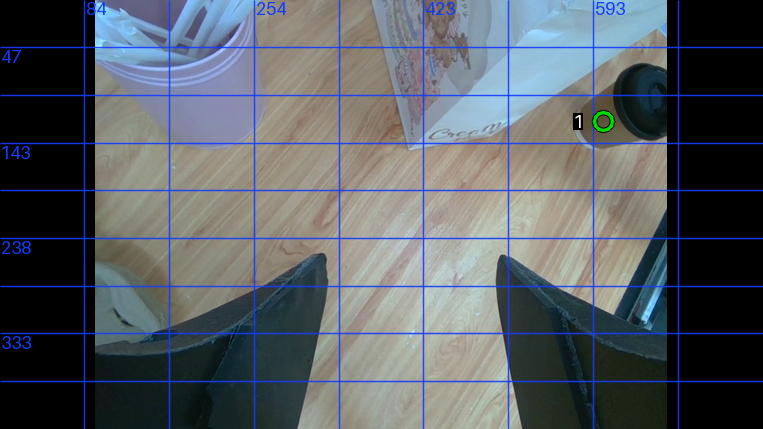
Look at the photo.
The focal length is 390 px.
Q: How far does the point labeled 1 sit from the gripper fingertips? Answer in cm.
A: 40.3
